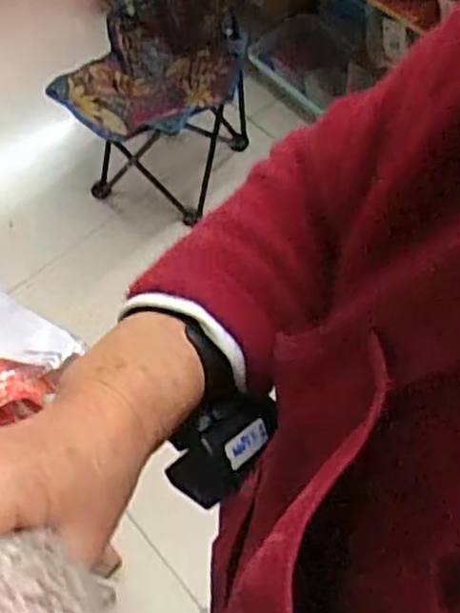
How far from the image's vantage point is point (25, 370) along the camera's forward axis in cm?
65.0

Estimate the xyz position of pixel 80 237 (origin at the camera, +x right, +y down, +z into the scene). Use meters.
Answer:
(-0.354, -0.164, 1.696)

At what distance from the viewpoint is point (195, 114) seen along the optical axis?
57.68 inches

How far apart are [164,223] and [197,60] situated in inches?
15.73

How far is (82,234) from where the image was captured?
66.89 inches

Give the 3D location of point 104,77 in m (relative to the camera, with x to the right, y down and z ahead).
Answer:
(-0.263, -0.478, 1.475)

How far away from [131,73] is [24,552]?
1.40 m

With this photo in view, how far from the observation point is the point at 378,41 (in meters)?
1.50

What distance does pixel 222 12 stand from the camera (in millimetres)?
1500

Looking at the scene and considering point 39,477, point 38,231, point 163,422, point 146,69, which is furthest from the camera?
point 38,231

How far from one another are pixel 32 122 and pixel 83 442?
91.78 inches

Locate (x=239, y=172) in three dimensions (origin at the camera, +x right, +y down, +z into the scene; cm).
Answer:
(2.4, -33.3, 176.6)

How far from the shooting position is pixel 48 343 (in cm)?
66.0

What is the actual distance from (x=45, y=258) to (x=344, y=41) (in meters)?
0.91

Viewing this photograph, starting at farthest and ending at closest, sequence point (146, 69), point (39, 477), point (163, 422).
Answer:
point (146, 69)
point (163, 422)
point (39, 477)

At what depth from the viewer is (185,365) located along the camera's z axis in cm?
33.3

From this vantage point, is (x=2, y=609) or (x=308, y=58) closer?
(x=2, y=609)

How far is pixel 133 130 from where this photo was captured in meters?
1.43

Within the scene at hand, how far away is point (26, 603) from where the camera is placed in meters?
0.23

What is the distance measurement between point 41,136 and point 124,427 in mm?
2368

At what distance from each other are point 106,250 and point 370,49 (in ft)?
2.48

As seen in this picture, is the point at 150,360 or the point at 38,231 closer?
the point at 150,360

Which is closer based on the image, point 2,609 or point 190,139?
point 2,609
